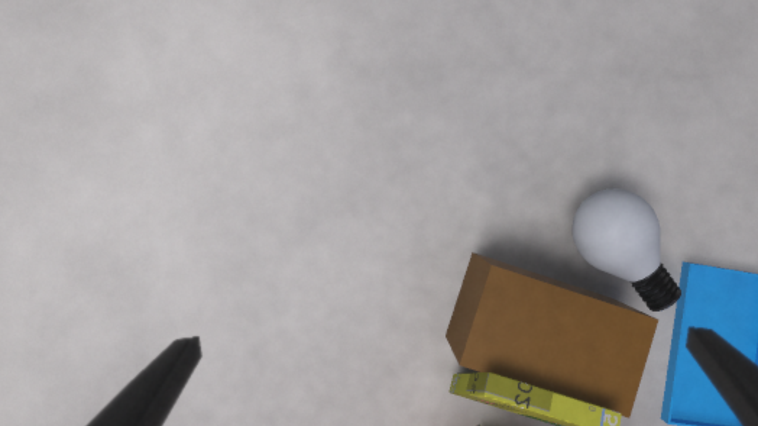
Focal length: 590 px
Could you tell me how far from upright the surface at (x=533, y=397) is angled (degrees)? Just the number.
71
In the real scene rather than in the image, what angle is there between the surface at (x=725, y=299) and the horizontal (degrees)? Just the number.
0
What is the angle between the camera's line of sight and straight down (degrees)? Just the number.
3
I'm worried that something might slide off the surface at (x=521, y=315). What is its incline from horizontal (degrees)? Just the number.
0
